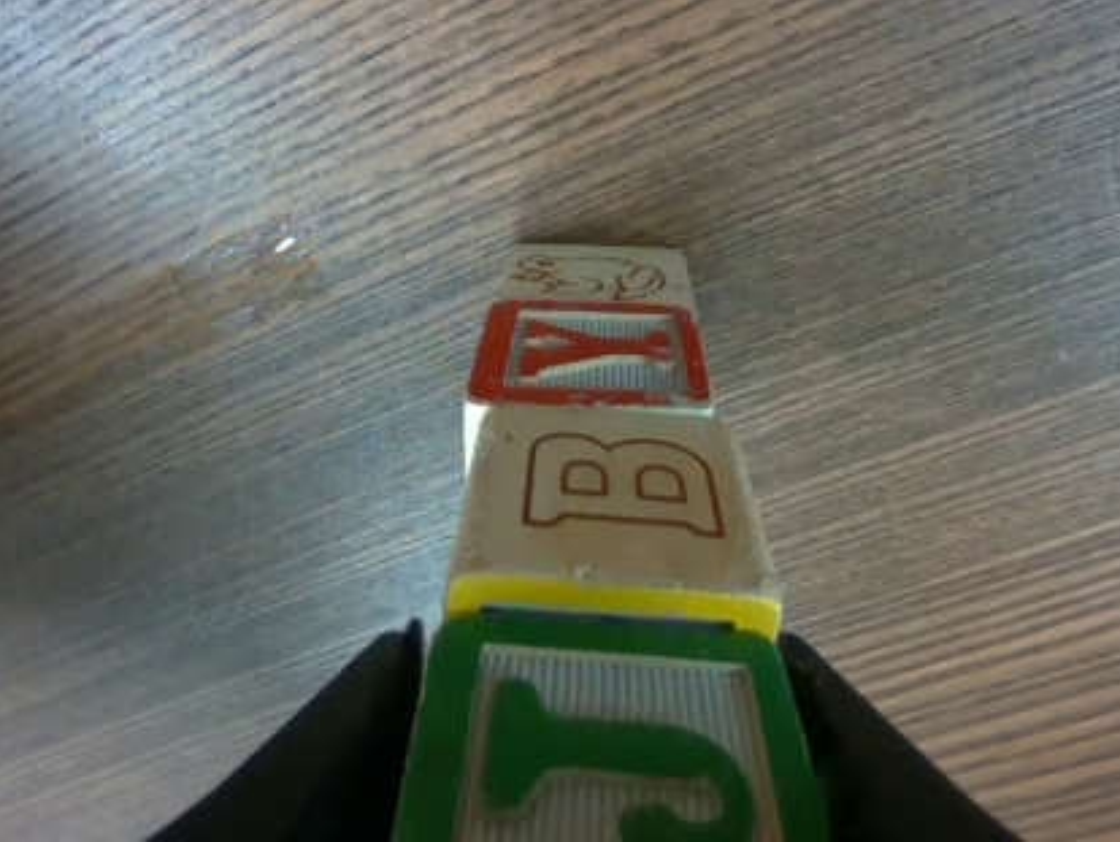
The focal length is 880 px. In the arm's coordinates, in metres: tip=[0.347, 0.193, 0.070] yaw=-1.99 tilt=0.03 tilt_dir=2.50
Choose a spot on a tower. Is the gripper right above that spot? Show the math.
Tower: at (588, 504)
Going straight down, the gripper lands at: (596, 350)
Gap right in the image ≈ 0.000 m
Gap up in the image ≈ 0.022 m (measured parallel to the ground, though from here the point appears below the landing spot)
Image right, in the arm's axes = (cos(yaw), sin(yaw)) = (cos(-1.99), sin(-1.99)) = (-0.407, -0.913)
Image up, in the arm's axes = (-sin(yaw), cos(yaw)) = (0.913, -0.407)
Move = gap right × image right + gap up × image up = 0.000 × (-0.407, -0.913) + 0.022 × (0.913, -0.407) = (0.020, -0.009) m
New position = tip + move = (0.347, 0.193) + (0.020, -0.009) = (0.367, 0.184) m
Length of the move = √(0.020² + (-0.009)²) = 0.022 m
Lined up (within 0.02 m)? 0.022 ≥ 0.02, so no
